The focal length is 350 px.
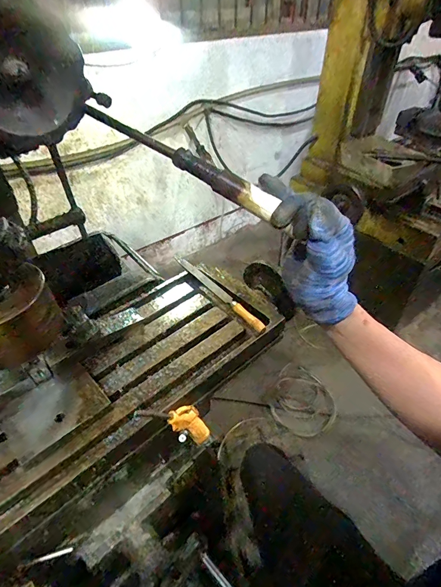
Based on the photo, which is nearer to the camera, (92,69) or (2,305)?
(2,305)

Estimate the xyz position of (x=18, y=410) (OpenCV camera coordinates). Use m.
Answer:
(-0.287, 0.166, 0.492)

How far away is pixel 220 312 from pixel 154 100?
1.460 meters

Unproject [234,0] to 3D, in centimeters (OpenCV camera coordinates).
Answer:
(6.6, -137.3, 162.2)

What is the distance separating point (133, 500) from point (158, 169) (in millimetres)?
1541

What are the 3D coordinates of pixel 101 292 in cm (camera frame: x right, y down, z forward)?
(-22.8, -0.3, 66.4)

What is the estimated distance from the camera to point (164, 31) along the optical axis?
1.522 m

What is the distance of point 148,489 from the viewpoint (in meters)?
0.584

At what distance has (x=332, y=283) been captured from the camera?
317mm

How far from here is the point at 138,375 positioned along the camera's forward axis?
0.554 meters

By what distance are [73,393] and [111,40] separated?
157.9 cm

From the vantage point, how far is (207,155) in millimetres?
1798

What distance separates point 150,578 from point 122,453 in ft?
0.652

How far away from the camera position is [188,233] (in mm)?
2110

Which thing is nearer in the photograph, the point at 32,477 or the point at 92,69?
the point at 32,477

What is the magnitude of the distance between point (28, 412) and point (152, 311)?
259mm

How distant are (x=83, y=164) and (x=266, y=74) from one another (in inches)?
43.40

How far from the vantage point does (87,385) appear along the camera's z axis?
20.37 inches

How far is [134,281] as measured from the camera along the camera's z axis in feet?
2.286

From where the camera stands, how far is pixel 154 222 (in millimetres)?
1944

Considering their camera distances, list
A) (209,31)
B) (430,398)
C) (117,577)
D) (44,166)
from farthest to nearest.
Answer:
(209,31) → (44,166) → (117,577) → (430,398)

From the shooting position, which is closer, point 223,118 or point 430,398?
point 430,398

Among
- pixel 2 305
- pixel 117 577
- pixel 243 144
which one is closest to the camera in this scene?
pixel 2 305
